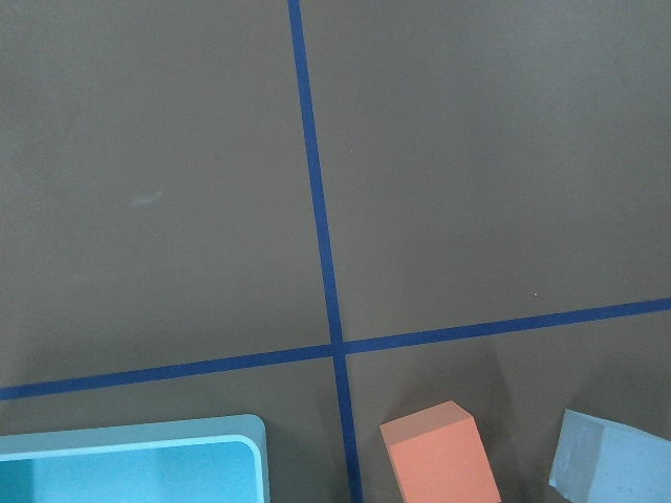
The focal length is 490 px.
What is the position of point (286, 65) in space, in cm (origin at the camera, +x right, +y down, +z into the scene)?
(-4.2, -16.1, 41.7)

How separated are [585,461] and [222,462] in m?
0.275

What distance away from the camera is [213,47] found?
1.366 feet

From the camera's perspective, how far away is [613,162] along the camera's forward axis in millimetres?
420

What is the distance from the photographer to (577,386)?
1.315ft

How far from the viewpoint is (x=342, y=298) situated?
400 mm

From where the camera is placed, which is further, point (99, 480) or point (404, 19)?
point (404, 19)

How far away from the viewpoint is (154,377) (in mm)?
388

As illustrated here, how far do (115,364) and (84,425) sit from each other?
0.174 feet

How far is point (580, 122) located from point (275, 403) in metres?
0.353

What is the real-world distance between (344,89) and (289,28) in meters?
0.072

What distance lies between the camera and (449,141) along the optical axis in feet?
1.364

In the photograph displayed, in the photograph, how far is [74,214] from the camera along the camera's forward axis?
399mm

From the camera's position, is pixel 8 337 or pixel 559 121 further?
pixel 559 121

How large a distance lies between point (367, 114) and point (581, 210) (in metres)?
0.200

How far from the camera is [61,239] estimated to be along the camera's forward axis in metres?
0.397

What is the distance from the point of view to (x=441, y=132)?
416 millimetres

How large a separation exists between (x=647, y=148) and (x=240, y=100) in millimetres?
354

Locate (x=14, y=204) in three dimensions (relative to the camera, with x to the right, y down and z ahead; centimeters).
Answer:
(-26.4, -4.0, 39.8)

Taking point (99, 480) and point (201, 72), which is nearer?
point (99, 480)

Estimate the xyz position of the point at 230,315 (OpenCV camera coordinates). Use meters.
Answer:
(-0.086, 0.051, 0.395)
